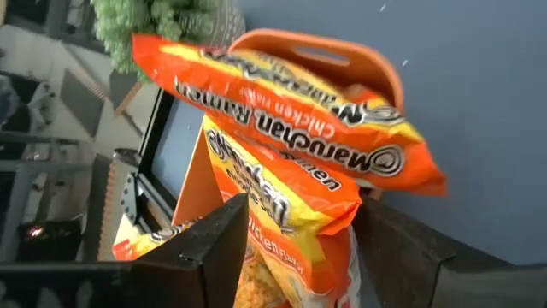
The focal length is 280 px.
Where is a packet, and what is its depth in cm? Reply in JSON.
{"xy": [276, 105], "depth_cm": 11.9}
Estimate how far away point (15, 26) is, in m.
2.040
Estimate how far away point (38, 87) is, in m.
3.968
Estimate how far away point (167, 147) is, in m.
0.401
